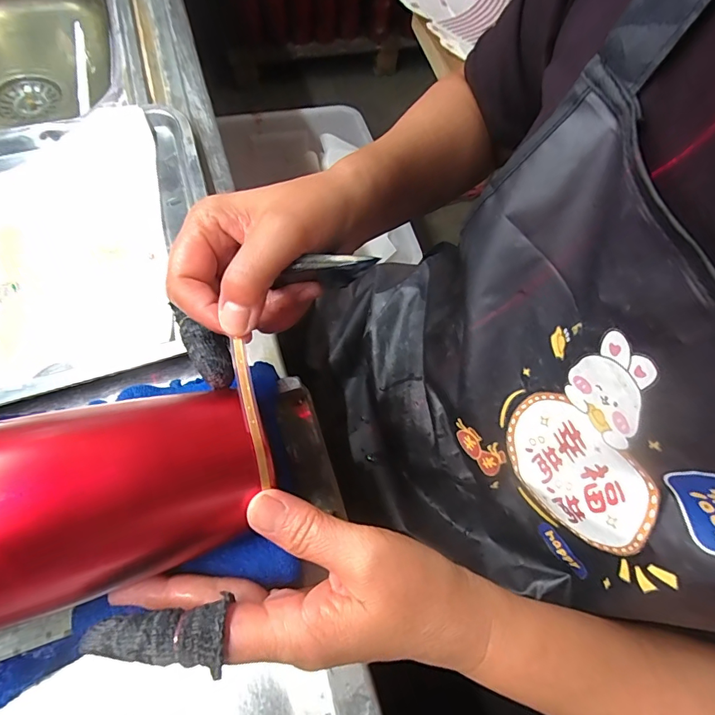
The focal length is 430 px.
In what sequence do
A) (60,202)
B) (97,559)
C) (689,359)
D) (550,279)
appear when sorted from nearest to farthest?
(689,359) → (97,559) → (550,279) → (60,202)

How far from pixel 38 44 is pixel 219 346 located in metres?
0.770

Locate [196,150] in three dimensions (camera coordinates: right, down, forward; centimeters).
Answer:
(-14.6, -18.8, 39.2)

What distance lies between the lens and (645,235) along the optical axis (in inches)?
6.34

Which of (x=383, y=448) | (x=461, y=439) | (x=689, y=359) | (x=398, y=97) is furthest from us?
(x=398, y=97)

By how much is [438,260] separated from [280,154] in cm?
99.0

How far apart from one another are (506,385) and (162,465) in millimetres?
187

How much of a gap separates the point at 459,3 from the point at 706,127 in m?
1.005

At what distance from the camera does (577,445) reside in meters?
0.220

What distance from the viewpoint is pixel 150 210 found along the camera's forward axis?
498 mm

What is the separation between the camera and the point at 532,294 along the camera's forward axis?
226 mm

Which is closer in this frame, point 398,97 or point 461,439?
point 461,439

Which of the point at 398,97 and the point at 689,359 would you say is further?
the point at 398,97

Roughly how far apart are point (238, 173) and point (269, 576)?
1195mm

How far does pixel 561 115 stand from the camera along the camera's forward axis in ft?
0.634

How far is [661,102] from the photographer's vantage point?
0.166m

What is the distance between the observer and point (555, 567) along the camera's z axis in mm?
272

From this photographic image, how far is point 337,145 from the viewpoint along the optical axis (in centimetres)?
104.4

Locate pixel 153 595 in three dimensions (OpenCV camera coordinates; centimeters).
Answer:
(-9.3, 10.8, 19.6)

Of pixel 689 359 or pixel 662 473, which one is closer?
pixel 689 359

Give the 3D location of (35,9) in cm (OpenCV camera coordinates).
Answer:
(-44.2, -47.9, 59.4)

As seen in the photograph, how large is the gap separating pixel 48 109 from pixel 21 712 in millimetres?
624

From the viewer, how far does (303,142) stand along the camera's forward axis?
1.221m
